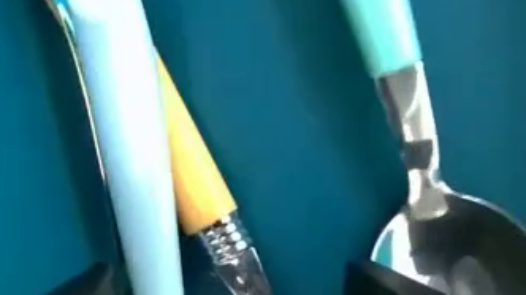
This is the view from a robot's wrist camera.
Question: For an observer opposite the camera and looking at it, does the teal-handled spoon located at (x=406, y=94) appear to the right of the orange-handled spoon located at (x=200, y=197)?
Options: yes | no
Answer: no

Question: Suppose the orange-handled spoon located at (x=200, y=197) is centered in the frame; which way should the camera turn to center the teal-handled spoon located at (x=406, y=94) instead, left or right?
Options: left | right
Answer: right

